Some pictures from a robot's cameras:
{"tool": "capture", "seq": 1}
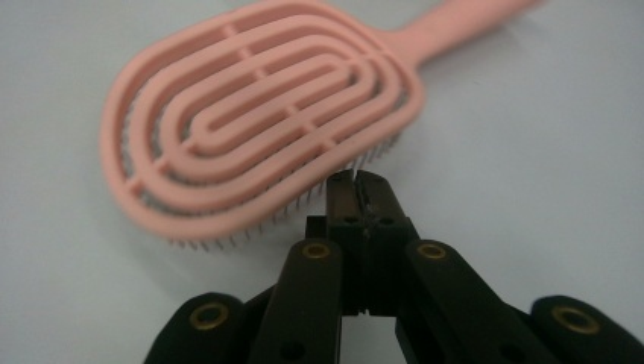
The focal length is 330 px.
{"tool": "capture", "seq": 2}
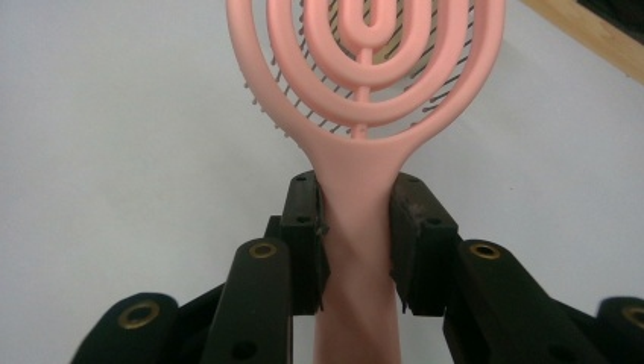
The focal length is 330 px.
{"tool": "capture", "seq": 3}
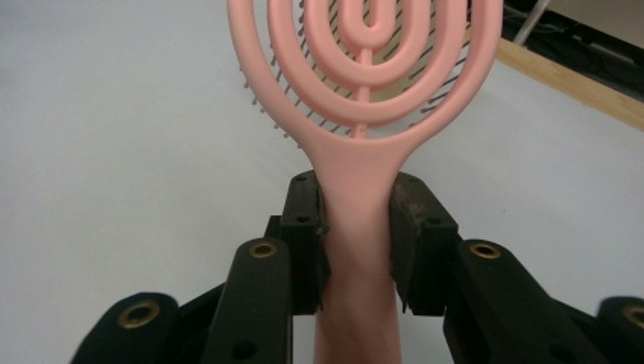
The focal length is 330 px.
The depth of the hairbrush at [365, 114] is 3.4 in.
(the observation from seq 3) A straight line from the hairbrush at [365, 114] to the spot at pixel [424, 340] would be 5.5 in long.
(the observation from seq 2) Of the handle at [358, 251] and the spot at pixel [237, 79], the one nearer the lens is the handle at [358, 251].
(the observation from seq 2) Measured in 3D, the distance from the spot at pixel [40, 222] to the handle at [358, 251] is 6.9 in.
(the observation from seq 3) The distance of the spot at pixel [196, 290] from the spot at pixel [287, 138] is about 4.8 in.
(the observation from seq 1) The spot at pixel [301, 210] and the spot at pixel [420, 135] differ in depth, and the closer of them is the spot at pixel [301, 210].
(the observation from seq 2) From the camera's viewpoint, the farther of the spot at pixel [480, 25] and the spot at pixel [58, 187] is the spot at pixel [58, 187].
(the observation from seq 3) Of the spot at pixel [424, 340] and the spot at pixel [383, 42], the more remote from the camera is the spot at pixel [424, 340].
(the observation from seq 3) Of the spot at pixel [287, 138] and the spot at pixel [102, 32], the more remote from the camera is the spot at pixel [102, 32].
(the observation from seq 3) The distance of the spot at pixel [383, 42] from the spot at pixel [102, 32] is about 12.6 in.
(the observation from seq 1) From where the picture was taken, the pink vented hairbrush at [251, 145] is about 4.3 in away.
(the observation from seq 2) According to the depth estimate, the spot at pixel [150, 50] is 9.0 in from the camera.
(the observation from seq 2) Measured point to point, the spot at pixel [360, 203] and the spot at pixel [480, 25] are 2.4 in apart.
